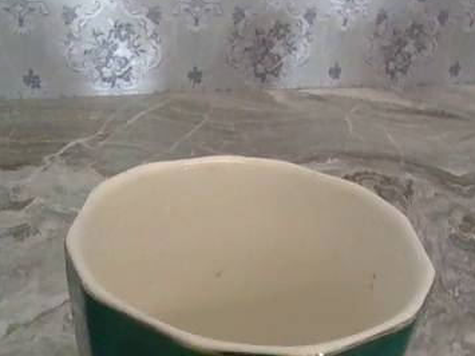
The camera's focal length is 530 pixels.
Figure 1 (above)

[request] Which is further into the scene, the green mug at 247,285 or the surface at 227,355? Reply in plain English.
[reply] Between the green mug at 247,285 and the surface at 227,355, the object deeper in the scene is the green mug at 247,285.
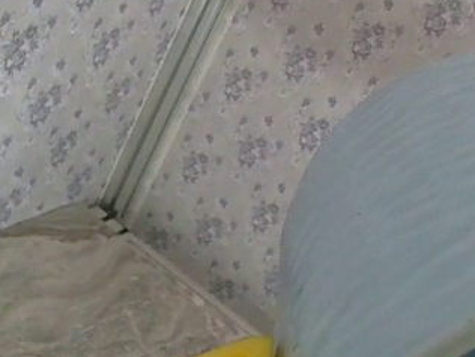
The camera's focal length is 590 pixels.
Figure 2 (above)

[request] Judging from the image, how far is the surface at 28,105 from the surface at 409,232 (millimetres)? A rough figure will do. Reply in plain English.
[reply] As the crow flies, the surface at 28,105 to the surface at 409,232 is 570 mm.
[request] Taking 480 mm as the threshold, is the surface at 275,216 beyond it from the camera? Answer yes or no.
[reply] Yes.
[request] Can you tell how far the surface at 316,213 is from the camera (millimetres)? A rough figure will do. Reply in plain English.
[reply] The surface at 316,213 lies at roughly 89 mm from the camera.
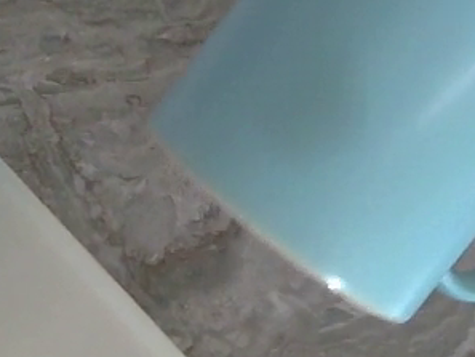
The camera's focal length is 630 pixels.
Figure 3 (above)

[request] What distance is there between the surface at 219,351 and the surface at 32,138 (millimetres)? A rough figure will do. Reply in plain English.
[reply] Measured point to point, the surface at 219,351 and the surface at 32,138 are 192 mm apart.
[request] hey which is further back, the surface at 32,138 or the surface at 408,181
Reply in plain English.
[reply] Of the surface at 32,138 and the surface at 408,181, the camera is farther from the surface at 32,138.
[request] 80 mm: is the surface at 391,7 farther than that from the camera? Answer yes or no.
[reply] Yes.
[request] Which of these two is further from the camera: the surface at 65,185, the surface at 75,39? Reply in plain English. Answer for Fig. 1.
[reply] Comparing the surface at 65,185 with the surface at 75,39, the object at greater depth is the surface at 75,39.
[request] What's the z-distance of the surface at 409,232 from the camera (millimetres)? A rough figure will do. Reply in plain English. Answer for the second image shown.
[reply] From where the picture was taken, the surface at 409,232 is about 66 mm away.
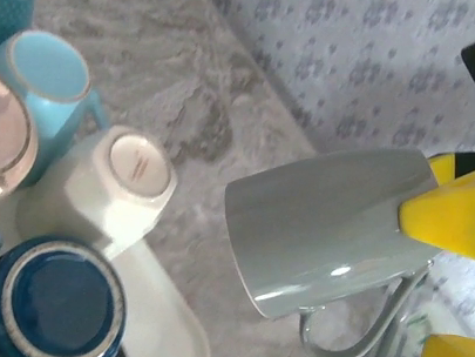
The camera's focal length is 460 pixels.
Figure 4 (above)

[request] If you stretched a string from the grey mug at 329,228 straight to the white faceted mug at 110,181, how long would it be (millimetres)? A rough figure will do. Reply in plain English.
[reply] The Euclidean distance from the grey mug at 329,228 to the white faceted mug at 110,181 measures 128 mm.
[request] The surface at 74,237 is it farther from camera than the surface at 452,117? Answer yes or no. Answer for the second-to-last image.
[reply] Yes.
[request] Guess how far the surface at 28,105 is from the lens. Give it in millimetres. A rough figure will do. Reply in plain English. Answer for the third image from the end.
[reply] The z-distance from the camera to the surface at 28,105 is 586 mm.
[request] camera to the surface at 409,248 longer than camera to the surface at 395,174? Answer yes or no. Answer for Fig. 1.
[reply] No.
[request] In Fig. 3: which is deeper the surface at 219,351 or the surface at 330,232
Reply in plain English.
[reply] Given the surface at 219,351 and the surface at 330,232, the farther one from the lens is the surface at 219,351.
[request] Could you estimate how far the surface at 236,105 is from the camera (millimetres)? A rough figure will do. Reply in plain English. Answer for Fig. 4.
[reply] The z-distance from the camera to the surface at 236,105 is 616 mm.
